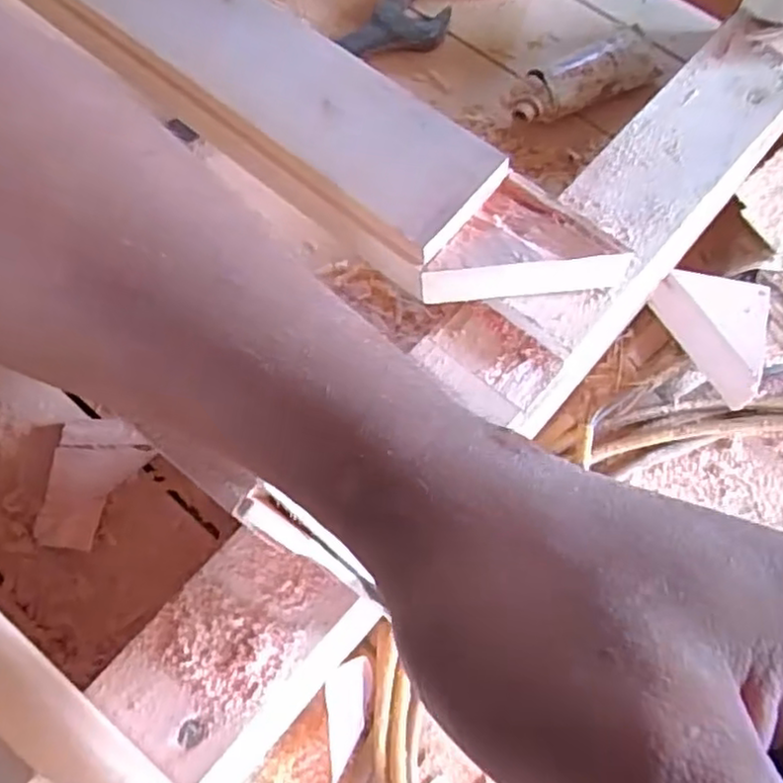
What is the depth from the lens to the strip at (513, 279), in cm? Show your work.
Opposite edges: (421, 290), (626, 270)
Physical span across the line of sight ≈ 9.0 cm
Apparent span = √((626 − 421)² + (290 − 270)²) = 206 px
Focal length ≈ 690 px
Depth = focal length × physical span ÷ apparent span = 690 × 9.0 ÷ 206 = 30.1 cm
